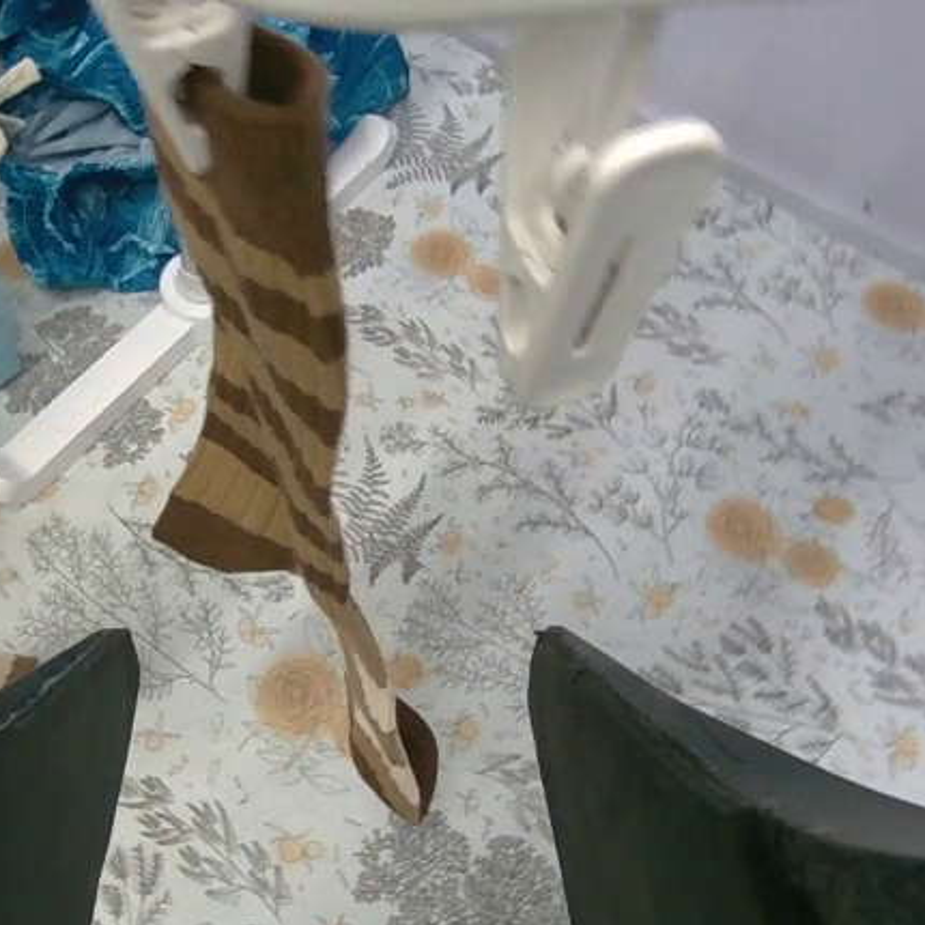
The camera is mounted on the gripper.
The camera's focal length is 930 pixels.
The distance separating the free clip seen at (588, 237) from the fingertips is 74 mm.
